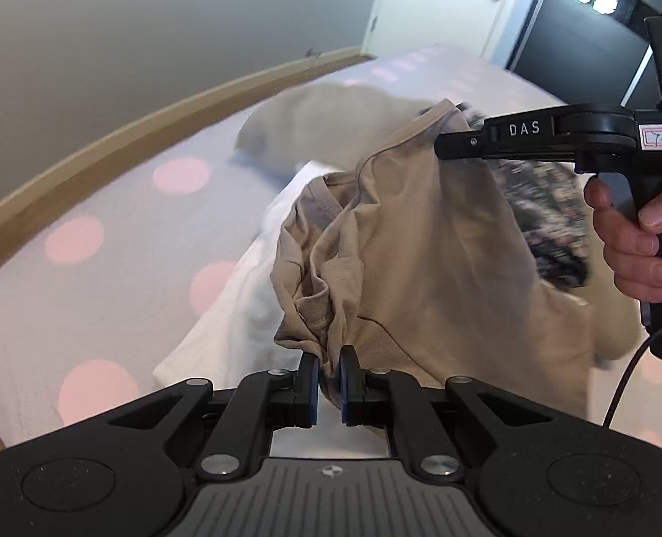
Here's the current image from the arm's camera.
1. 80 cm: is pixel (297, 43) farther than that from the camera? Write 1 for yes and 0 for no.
1
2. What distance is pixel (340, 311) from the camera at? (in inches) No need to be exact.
6 in from the camera.
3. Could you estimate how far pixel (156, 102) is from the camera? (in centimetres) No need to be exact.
That's 130 cm.
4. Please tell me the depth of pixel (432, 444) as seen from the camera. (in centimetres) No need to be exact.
Maybe 7 cm.
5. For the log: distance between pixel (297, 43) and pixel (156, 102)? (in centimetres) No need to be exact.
About 94 cm apart.
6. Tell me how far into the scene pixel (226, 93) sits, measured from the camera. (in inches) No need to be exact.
Approximately 64 in.
